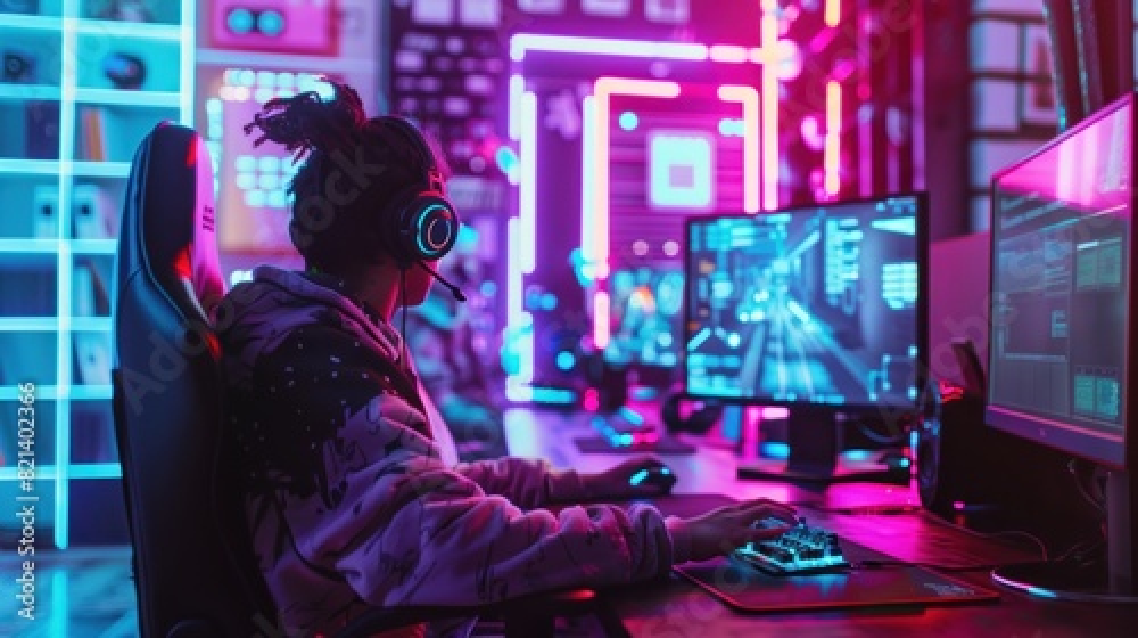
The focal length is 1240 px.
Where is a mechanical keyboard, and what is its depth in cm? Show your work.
Location: (795, 550)
Edge pixels: (736, 550), (840, 550)
Size in pixels = 840 − 736 = 104 px
Actual size ≈ 13.3 cm
Depth = focal length × actual size / size in pixels = 1240 × 13.3 / 104 = 158.6 cm
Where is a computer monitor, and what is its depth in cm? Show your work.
Location: (811, 324)
Edge pixels: (786, 210), (845, 479)
Size in pixels = √((845 − 786)² + (479 − 210)²) = 275 px
Actual size ≈ 50.2 cm
Depth = focal length × actual size / size in pixels = 1240 × 50.2 / 275 = 226.4 cm
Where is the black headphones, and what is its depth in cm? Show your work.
Location: (417, 208)
Edge pixels: (406, 119), (422, 260)
Size in pixels = √((422 − 406)² + (260 − 119)²) = 142 px
Actual size ≈ 18.9 cm
Depth = focal length × actual size / size in pixels = 1240 × 18.9 / 142 = 165.0 cm
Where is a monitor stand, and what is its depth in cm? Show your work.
Location: (825, 454)
Edge pixels: (740, 463), (909, 463)
Size in pixels = 909 − 740 = 169 px
Actual size ≈ 31.2 cm
Depth = focal length × actual size / size in pixels = 1240 × 31.2 / 169 = 228.9 cm
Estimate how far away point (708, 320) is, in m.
2.434
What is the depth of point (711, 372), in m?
2.418
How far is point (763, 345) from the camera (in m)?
2.322
